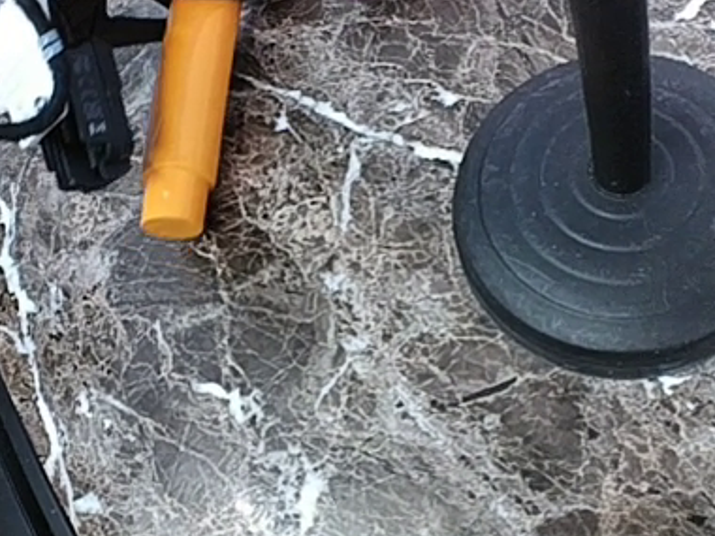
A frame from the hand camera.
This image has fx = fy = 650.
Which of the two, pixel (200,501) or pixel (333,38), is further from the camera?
pixel (333,38)
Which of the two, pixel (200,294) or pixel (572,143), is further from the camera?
pixel (200,294)
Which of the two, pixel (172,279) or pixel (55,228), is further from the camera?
pixel (55,228)
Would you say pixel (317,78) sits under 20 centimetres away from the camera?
no
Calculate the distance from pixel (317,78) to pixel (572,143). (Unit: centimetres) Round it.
12 centimetres
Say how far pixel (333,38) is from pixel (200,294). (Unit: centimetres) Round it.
13 centimetres
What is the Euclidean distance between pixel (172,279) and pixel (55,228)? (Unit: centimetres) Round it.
9 centimetres
